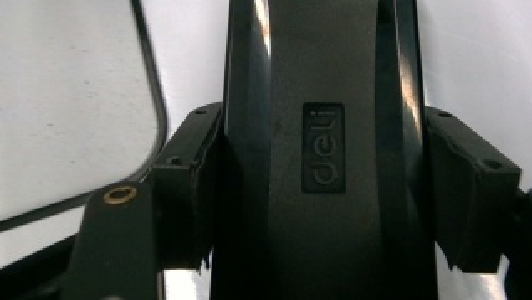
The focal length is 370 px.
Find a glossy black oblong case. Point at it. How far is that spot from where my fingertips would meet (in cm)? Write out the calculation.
Where the fingertips would meet: pixel (309, 123), depth ≈ 11.2 cm
Glossy black oblong case: pixel (323, 232), depth ≈ 7.1 cm
Ahead = object depth − fingertip depth = 7.1 − 11.2 = -4.1 cm
Right of the fingertips ≈ 0.0 cm
Down from the fingertips ≈ 1.9 cm
Straight-line distance = √(ahead² + right² + down²) = √((-4.1)² + 0.0² + 1.9²) = 4.5 cm
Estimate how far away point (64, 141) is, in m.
0.122
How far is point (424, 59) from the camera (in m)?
0.122
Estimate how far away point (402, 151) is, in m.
0.075
